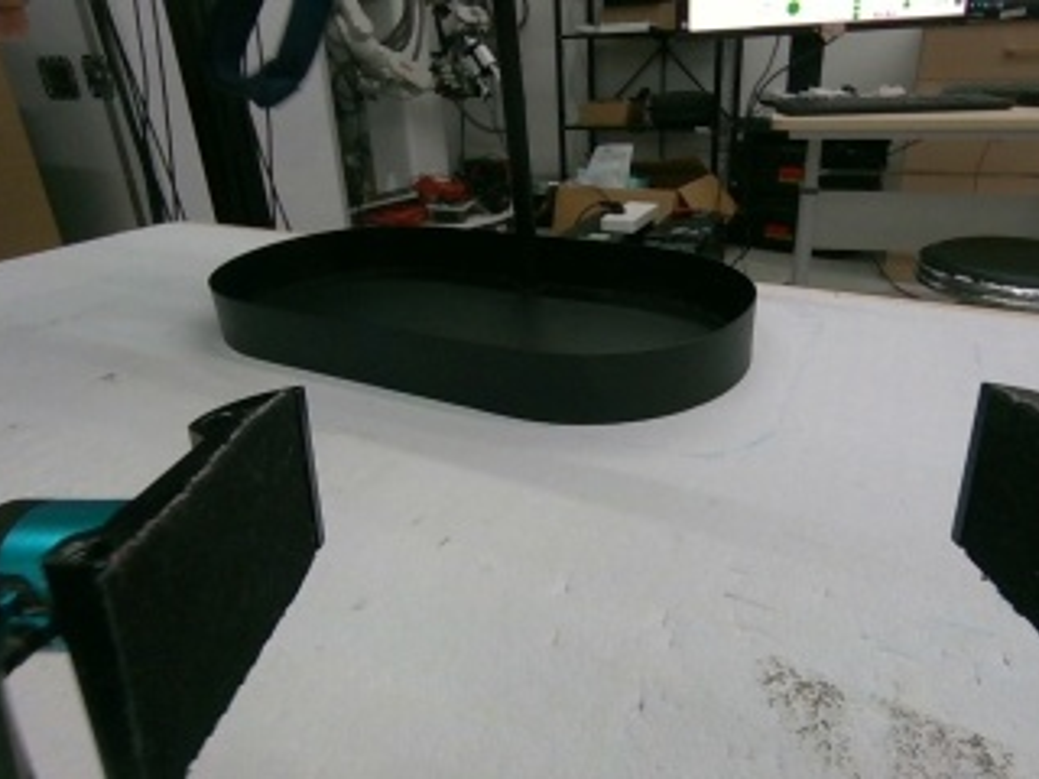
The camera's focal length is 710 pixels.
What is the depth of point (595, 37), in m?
2.80
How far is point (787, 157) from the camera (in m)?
2.58
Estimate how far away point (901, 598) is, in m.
0.19
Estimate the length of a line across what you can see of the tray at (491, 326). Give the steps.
Physical size ≈ 25.2 cm
Opposite edges: (217, 299), (751, 347)
Apparent size = sqrt((751 - 217)^2 + (347 - 299)^2) = 536 px
